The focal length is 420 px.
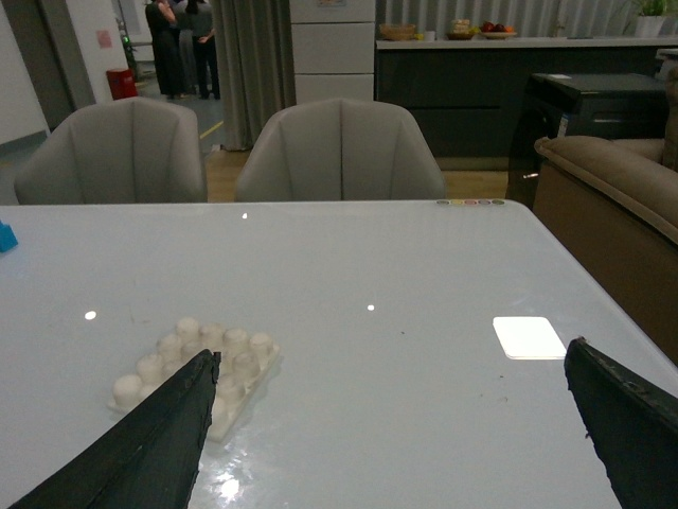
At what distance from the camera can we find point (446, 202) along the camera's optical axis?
0.88 meters

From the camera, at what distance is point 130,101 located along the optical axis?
107.0 centimetres

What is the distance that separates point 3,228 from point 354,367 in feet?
2.18

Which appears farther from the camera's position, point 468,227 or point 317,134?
point 317,134

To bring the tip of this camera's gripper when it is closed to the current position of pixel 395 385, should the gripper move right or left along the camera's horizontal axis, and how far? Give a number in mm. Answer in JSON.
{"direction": "right", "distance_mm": 51}

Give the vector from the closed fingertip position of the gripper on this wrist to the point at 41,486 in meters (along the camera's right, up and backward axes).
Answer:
(-0.053, -0.012, 0.037)

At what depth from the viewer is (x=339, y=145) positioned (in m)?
1.00

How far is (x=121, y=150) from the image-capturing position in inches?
41.58

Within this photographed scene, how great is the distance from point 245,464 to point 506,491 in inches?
8.73

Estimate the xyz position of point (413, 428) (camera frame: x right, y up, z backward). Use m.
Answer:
(0.070, -0.161, -0.400)

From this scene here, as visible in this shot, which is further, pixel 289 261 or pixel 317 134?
pixel 317 134

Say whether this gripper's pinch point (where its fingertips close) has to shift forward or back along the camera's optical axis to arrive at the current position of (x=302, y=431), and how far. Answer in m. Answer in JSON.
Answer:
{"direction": "forward", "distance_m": 0.297}

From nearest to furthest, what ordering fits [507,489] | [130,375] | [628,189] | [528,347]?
[507,489] → [130,375] → [528,347] → [628,189]

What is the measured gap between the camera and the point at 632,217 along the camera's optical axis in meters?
1.13

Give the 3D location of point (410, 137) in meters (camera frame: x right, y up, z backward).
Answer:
(0.165, 0.284, -0.980)

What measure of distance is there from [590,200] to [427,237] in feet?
2.91

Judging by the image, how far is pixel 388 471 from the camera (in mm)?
362

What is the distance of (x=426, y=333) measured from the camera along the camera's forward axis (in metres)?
0.52

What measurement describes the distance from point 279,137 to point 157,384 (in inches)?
27.55

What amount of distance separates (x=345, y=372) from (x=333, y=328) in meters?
0.08

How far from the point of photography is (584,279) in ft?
2.02

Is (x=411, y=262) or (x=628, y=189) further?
(x=628, y=189)

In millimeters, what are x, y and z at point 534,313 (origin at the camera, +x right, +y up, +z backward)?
(254, -70, -548)

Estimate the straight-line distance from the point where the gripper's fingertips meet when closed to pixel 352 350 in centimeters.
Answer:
40.1

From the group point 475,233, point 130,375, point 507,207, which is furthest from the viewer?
point 507,207

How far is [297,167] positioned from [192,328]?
0.58m

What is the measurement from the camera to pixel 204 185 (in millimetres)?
988
